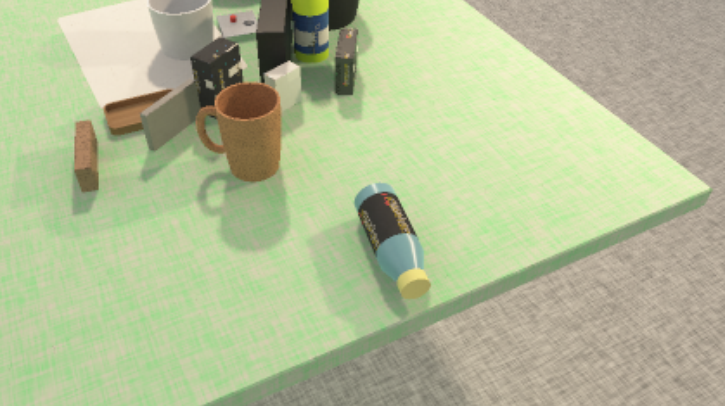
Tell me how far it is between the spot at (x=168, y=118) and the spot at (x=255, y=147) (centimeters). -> 14.7 cm
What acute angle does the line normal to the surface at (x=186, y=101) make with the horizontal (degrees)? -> 1°
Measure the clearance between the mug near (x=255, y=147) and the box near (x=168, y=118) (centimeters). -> 6.2 cm
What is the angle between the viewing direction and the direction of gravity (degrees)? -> 45°
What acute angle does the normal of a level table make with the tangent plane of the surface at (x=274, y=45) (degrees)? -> 0°
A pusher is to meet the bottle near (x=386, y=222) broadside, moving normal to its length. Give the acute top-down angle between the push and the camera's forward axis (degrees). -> 73°
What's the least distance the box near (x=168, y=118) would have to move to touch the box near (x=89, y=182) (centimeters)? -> 6.1 cm
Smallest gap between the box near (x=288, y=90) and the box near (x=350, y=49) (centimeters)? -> 4.7 cm
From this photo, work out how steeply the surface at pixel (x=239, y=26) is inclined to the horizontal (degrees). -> 7°
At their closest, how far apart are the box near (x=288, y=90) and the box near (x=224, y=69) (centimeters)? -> 3.8 cm
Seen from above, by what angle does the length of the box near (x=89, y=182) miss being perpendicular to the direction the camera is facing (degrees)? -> 73°
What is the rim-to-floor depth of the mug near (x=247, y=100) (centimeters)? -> 8.8 cm
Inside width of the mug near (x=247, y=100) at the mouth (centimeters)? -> 6.7 cm
